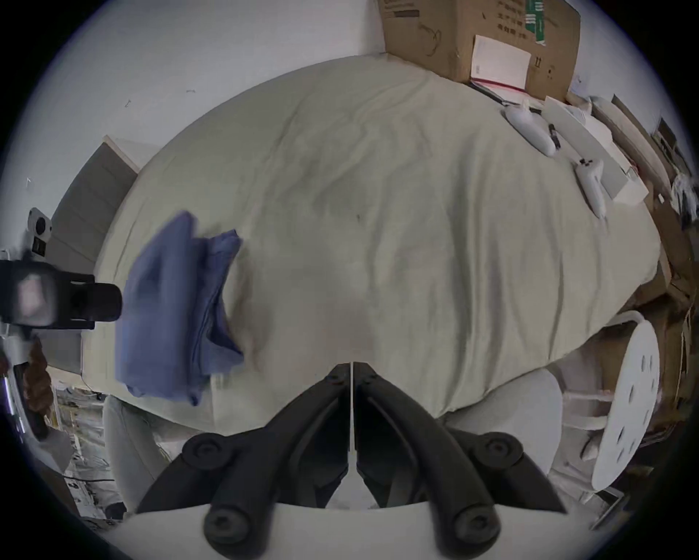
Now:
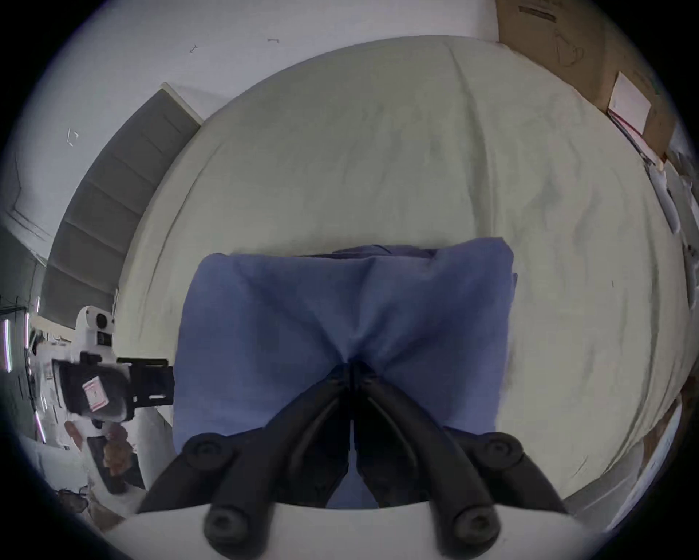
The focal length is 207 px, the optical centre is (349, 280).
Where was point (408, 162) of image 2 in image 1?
[224, 193]
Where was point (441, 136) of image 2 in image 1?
[248, 168]
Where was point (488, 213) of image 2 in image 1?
[251, 209]
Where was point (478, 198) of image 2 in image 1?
[249, 202]
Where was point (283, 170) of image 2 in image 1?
[174, 213]
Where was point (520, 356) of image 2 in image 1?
[255, 282]
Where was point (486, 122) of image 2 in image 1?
[284, 144]
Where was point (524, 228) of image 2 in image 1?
[270, 208]
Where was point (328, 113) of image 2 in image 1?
[203, 167]
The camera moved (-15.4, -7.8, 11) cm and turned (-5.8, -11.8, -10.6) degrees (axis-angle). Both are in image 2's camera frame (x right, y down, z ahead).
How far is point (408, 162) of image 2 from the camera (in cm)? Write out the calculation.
Match in image 1: (224, 193)
Lens distortion: too large to triangulate
Depth ≈ 16.0 cm
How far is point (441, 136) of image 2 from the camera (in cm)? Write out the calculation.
Match in image 1: (248, 168)
Lens distortion: too large to triangulate
Depth ≈ 15.9 cm
